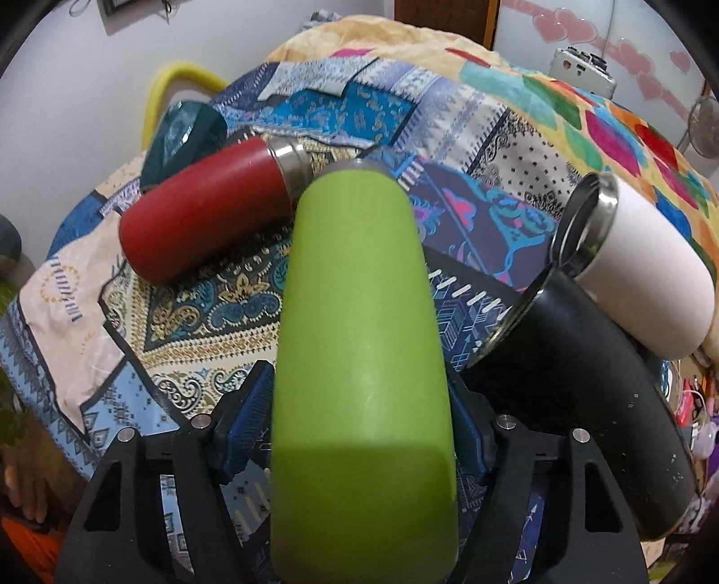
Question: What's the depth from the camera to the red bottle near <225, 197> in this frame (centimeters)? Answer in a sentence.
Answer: The red bottle near <225, 197> sits about 13.5 centimetres away.

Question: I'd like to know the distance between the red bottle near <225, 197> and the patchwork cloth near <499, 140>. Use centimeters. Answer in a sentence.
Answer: The distance is about 37.0 centimetres.

